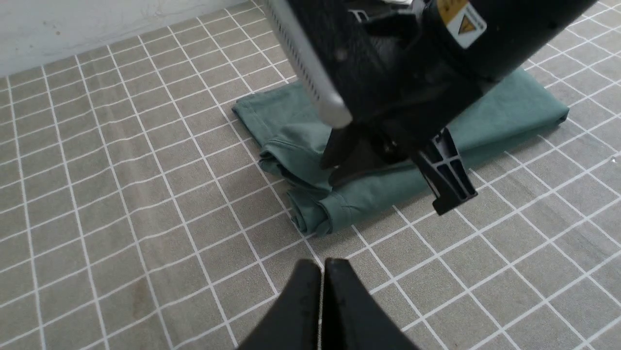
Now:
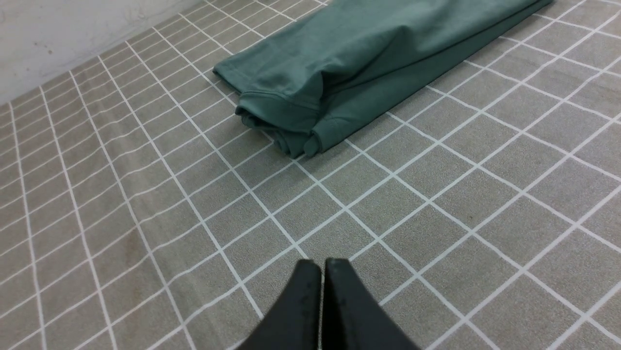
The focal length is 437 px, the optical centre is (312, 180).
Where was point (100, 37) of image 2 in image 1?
[113, 26]
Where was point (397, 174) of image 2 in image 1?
[397, 280]
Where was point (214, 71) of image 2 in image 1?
[233, 109]
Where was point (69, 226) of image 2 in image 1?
[74, 255]
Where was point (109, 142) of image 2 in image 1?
[119, 164]
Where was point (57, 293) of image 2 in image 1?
[62, 332]
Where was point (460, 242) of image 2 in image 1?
out of view
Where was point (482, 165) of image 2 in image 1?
[472, 291]
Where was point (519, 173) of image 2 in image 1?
[502, 309]
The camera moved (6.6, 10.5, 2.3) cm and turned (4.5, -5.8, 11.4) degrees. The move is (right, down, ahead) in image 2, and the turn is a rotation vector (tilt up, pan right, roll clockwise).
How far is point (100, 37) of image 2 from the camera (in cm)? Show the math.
Same point in image 1: (113, 26)
Lens distortion: small
With the camera's turn undone = (113, 26) rotated by (-4.5, 5.8, -11.4) degrees = (146, 104)
Disparity in y = 104 - 37 = 67 px
Pixels from centre = 104 - 180 = -76 px
Depth = (focal length * move down - pixels from centre * move ahead) / disparity = (437 * 10.5 - (-76) * 2.3) / 67 = (4588.5 - (-174.8)) / 67 = 4763.3 / 67 = 71.1 cm
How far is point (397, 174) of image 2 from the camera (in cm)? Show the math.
Same point in image 1: (397, 280)
Lens distortion: small
With the camera's turn undone = (397, 280) rotated by (-4.5, 5.8, -11.4) degrees = (469, 296)
Disparity in y = 296 - 174 = 122 px
Pixels from centre = 296 - 180 = 116 px
Depth = (focal length * move down - pixels from centre * move ahead) / disparity = (437 * 10.5 - 116 * 2.3) / 122 = (4588.5 - 266.8) / 122 = 4321.7 / 122 = 35.4 cm
